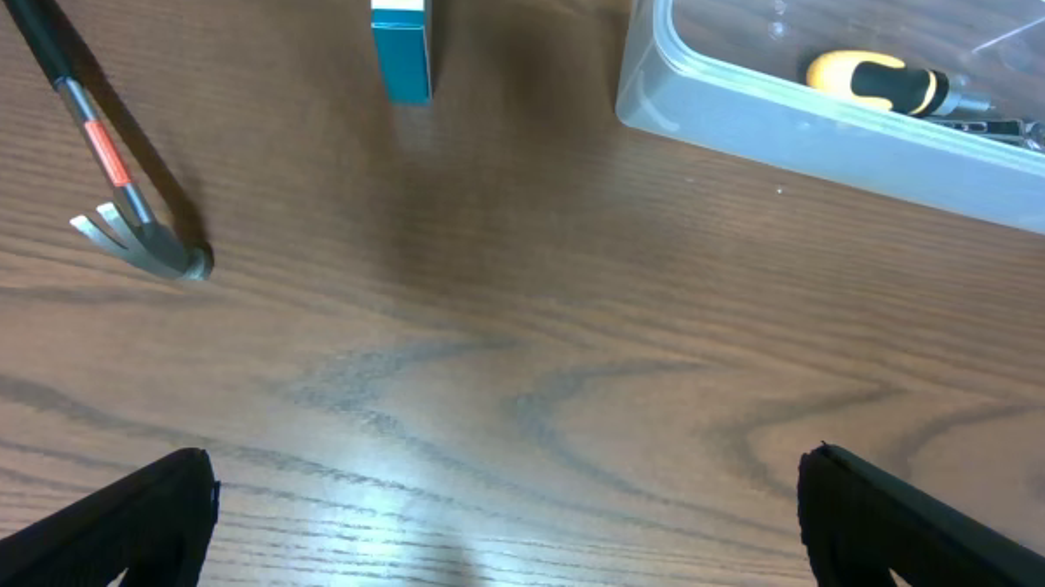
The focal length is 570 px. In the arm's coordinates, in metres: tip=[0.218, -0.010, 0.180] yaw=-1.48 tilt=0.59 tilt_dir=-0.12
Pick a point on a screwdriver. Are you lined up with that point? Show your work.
Screwdriver: at (871, 79)
Where the gripper would land: (465, 383)
Error right in the picture ≈ 0.204 m
Error up in the picture ≈ 0.158 m
Picture right, in the arm's axes = (cos(yaw), sin(yaw)) = (cos(-1.48), sin(-1.48)) = (0.091, -0.996)
Picture up, in the arm's axes = (-sin(yaw), cos(yaw)) = (0.996, 0.091)
Move = error right × picture right + error up × picture up = 0.204 × (0.091, -0.996) + 0.158 × (0.996, 0.091) = (0.176, -0.189) m
New position = tip + move = (0.218, -0.010) + (0.176, -0.189) = (0.394, -0.199) m
Length of the move = √(0.176² + (-0.189)²) = 0.258 m
Lined up (within 0.02 m)? 0.258 ≥ 0.02, so no
